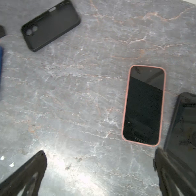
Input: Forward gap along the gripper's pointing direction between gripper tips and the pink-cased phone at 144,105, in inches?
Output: Roughly 5.1 inches.
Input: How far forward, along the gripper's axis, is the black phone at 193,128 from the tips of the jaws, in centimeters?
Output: Roughly 9.5 centimeters.
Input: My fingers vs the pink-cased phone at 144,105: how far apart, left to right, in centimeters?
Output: 9.4 centimeters right.
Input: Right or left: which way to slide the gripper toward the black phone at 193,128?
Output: Right.
